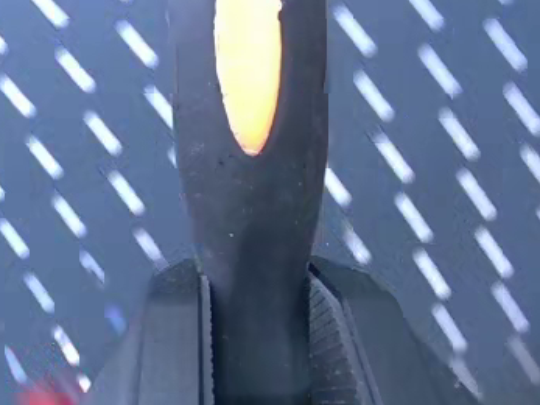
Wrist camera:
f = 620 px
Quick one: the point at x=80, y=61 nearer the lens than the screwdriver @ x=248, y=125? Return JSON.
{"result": false}
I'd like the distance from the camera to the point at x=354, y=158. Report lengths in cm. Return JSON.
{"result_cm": 16.7}
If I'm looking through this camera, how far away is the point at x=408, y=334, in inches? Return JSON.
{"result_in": 3.0}
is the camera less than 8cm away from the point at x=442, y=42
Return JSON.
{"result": false}
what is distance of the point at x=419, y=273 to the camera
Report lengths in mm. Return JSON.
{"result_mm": 171}
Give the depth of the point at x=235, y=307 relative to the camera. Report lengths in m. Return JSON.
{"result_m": 0.086}
